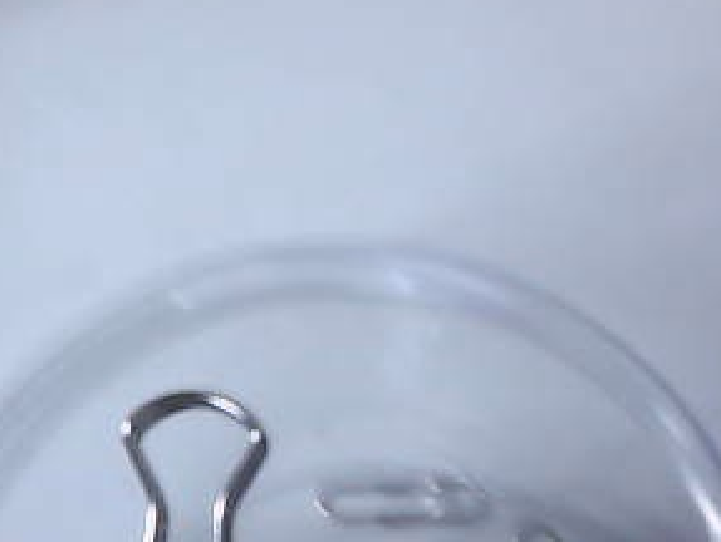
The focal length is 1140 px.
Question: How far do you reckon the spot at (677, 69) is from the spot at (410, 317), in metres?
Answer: 0.086m

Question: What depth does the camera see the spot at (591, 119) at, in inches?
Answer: 9.9in

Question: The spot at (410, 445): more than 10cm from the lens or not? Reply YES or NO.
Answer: YES

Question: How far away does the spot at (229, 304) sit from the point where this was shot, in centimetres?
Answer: 23.4cm

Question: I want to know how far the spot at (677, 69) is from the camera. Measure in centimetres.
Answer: 25.8cm

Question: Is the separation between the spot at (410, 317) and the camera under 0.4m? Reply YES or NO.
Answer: YES

